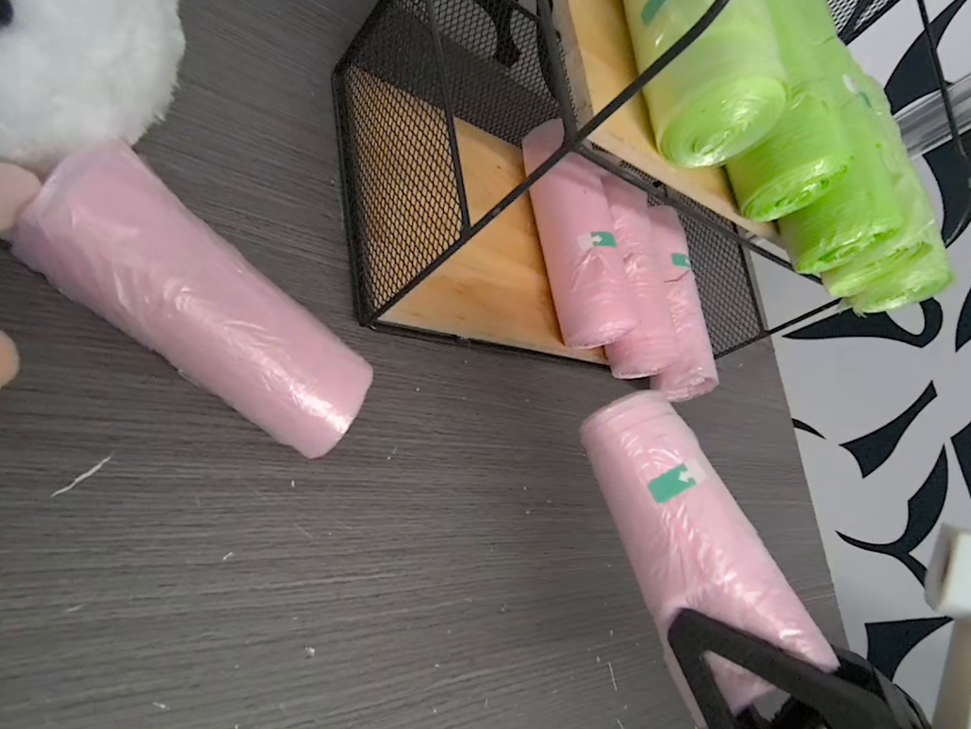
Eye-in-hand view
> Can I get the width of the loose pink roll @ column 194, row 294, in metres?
Around 0.049 metres, I'd say.
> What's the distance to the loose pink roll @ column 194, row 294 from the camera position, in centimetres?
Maybe 24.3 centimetres.
